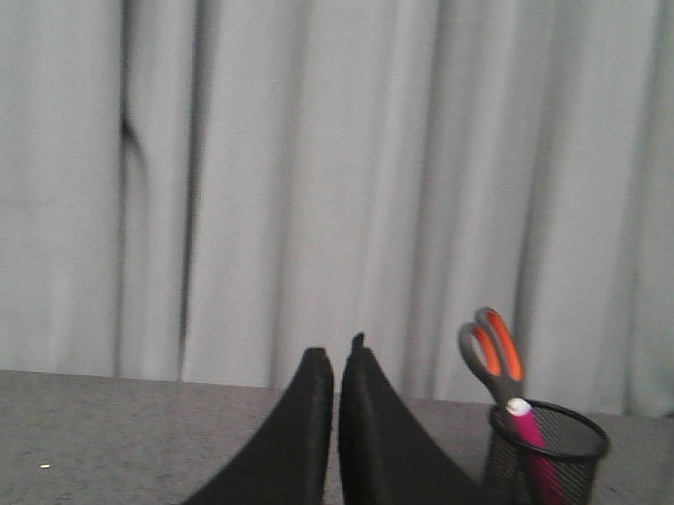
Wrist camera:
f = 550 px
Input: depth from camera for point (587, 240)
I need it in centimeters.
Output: Its depth is about 65 cm.
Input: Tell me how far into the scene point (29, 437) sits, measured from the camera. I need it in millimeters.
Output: 539 mm from the camera.
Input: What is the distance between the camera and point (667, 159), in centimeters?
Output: 65 cm from the camera.
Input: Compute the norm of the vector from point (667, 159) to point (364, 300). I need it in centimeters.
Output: My estimate is 40 cm.
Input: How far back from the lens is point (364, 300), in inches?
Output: Estimated at 25 in.
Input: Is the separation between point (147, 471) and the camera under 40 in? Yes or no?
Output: yes
